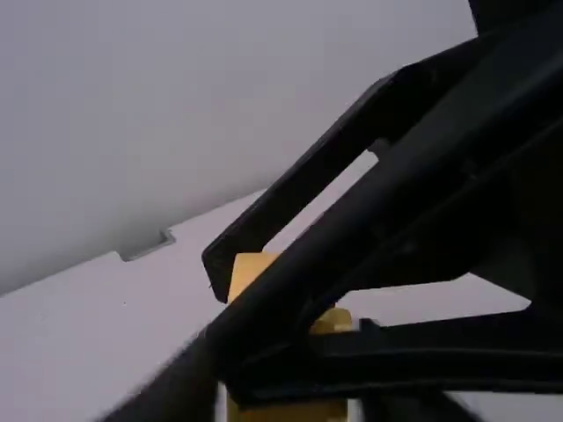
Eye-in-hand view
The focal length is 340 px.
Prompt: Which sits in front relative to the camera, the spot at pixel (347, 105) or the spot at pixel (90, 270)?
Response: spot at pixel (90, 270)

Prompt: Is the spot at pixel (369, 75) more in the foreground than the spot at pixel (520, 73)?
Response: No.

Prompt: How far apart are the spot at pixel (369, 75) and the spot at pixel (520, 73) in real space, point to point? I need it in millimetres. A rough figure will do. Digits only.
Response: 631

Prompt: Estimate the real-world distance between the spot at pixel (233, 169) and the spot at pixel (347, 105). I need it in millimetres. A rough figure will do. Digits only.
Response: 251

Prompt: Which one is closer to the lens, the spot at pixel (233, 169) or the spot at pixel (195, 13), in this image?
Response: spot at pixel (195, 13)

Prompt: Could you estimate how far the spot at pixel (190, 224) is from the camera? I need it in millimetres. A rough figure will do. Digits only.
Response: 469

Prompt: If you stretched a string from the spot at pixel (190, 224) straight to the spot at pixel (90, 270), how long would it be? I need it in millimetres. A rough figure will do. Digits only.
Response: 132

